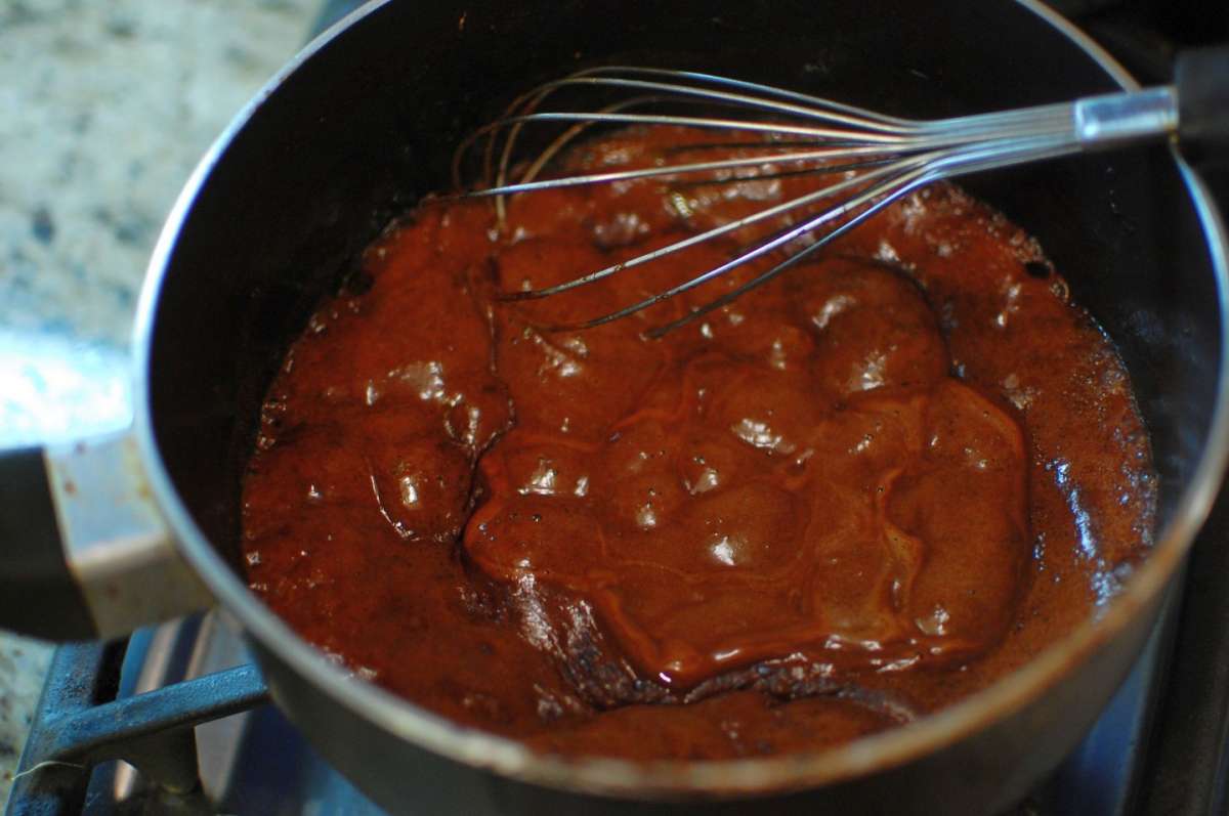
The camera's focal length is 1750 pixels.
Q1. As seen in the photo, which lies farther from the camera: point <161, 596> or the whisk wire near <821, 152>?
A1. the whisk wire near <821, 152>

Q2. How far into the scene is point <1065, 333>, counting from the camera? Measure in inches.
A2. about 12.6 inches

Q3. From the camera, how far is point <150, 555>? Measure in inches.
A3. about 9.8 inches

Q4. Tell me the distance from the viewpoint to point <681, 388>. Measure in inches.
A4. about 12.5 inches

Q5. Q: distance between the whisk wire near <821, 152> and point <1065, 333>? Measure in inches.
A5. about 2.3 inches

